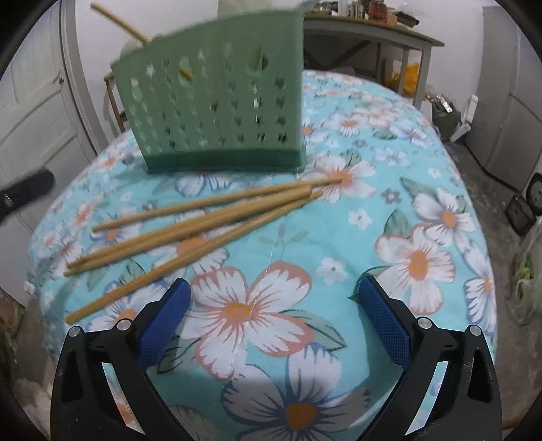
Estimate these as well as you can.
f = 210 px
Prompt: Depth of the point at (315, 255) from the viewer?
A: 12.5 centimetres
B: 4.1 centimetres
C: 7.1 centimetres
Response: A

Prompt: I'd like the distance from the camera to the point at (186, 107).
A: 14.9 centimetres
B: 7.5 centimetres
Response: A

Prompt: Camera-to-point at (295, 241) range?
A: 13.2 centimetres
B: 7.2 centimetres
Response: A

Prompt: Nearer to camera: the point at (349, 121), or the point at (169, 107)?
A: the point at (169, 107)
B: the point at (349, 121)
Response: A

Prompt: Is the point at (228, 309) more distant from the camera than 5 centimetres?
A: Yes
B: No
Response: A

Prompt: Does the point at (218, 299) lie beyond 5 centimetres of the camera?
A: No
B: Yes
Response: B

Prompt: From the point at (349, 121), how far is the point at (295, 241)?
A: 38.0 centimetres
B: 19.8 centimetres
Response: B

